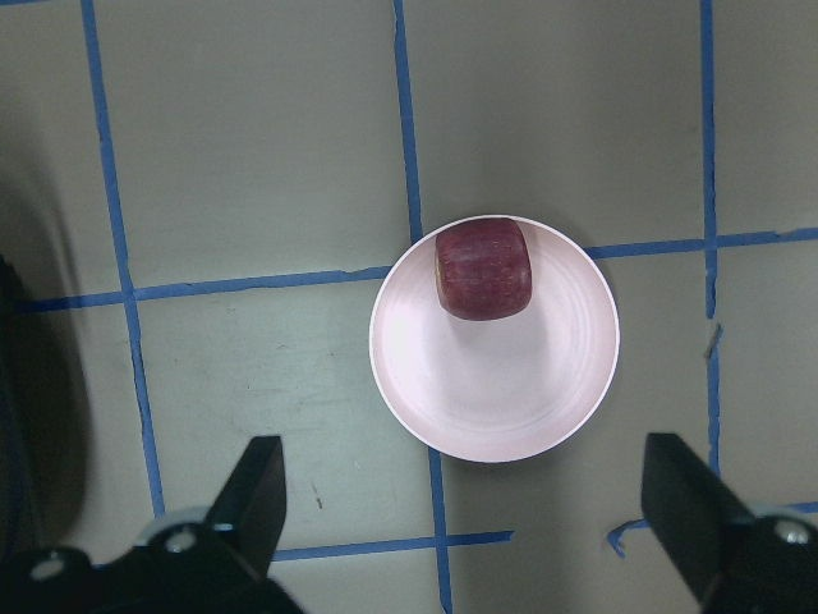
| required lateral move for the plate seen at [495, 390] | right |
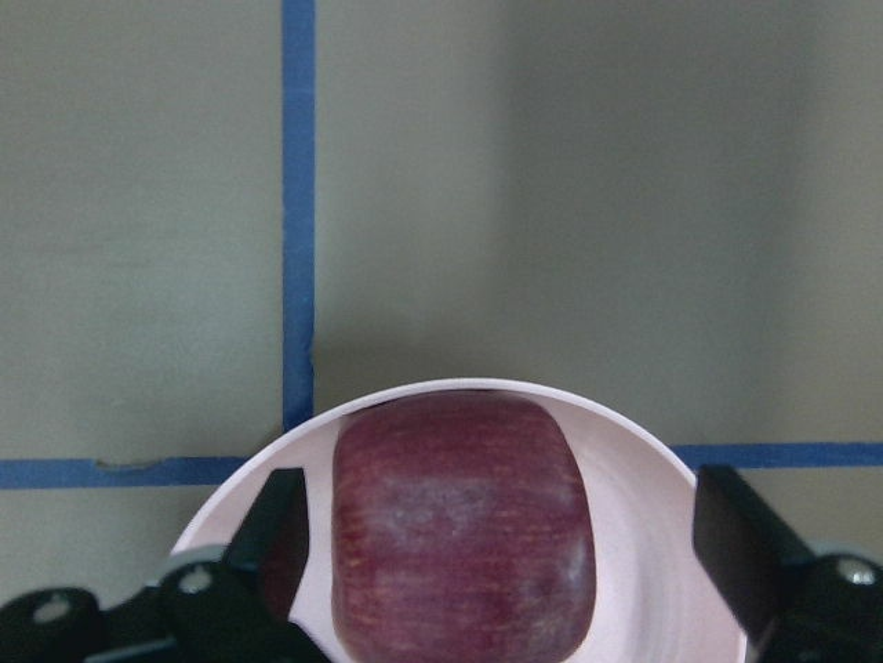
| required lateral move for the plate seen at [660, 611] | right |
